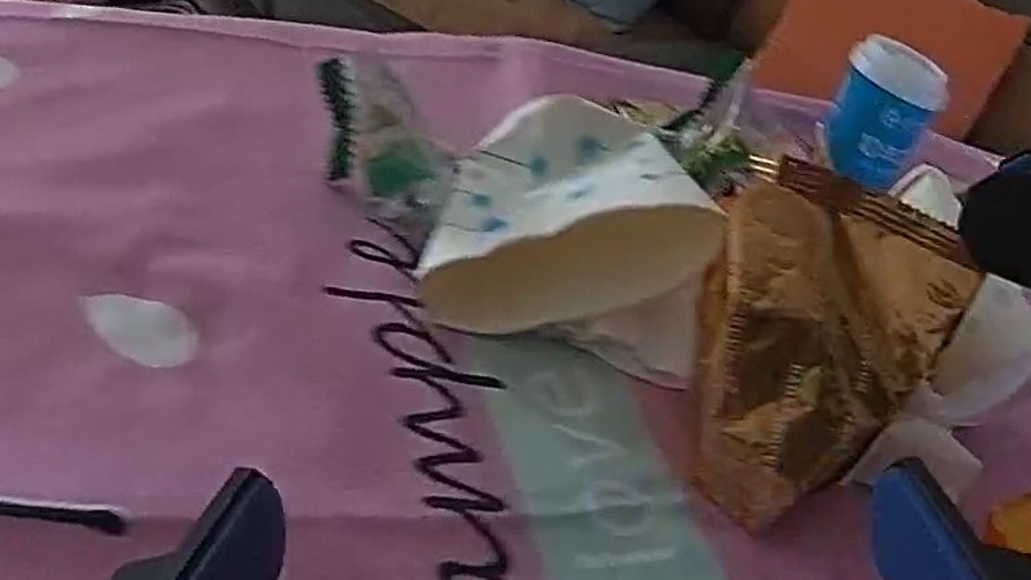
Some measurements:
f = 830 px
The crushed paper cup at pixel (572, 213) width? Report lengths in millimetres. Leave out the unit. 87
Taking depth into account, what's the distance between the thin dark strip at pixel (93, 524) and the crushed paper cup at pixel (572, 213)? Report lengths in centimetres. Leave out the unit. 15.4
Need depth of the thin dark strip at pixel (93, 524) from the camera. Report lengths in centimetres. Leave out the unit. 14.8
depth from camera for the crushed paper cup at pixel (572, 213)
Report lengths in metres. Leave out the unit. 0.241
